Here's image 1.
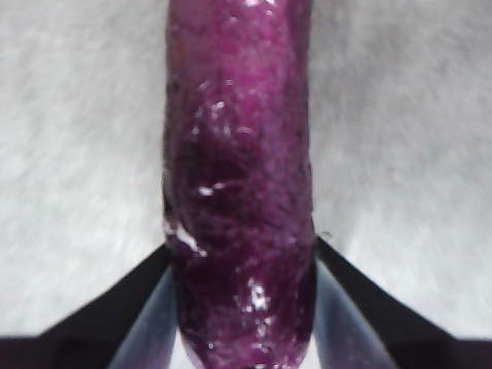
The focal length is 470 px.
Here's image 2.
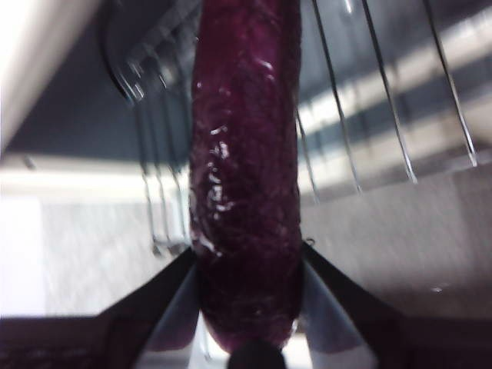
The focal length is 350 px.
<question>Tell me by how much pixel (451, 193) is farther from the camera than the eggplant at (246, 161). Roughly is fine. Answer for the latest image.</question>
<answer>Roughly 10 cm.</answer>
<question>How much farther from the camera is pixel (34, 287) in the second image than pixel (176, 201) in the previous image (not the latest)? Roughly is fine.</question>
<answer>59 cm.</answer>
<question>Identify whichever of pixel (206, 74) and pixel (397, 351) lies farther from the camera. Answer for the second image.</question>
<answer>Pixel (206, 74).</answer>
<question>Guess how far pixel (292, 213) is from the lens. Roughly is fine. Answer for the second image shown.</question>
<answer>Roughly 10 cm.</answer>
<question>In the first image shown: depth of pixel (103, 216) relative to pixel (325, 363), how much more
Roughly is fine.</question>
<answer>Roughly 5 cm.</answer>
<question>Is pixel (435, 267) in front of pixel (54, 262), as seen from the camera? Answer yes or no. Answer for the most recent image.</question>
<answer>Yes.</answer>
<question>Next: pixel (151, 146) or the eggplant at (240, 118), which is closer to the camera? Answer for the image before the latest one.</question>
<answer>The eggplant at (240, 118).</answer>
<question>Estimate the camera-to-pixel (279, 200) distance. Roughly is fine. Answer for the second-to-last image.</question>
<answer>Roughly 10 cm.</answer>
